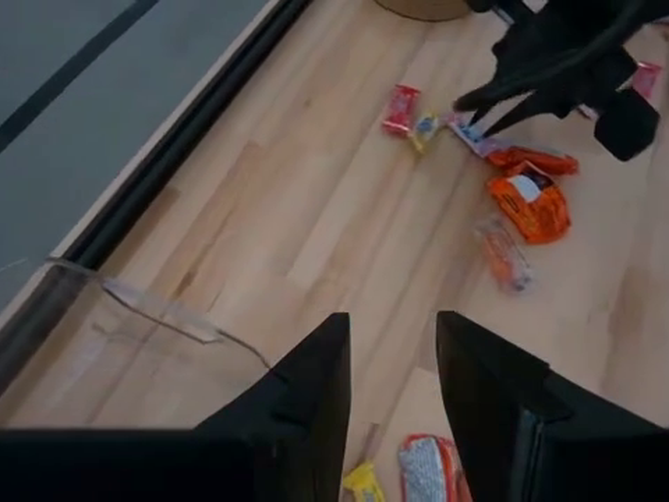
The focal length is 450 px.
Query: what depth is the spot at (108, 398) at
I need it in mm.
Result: Estimated at 315 millimetres.
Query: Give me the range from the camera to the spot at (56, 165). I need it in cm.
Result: The camera is 138.8 centimetres from the spot at (56, 165).
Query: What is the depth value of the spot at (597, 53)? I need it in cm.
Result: The depth is 27.8 centimetres.
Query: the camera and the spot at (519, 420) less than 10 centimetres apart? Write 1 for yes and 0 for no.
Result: 1
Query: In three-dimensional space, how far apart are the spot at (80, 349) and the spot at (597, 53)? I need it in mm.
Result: Somewhere around 403 millimetres.
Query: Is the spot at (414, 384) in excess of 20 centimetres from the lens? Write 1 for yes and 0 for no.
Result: 1
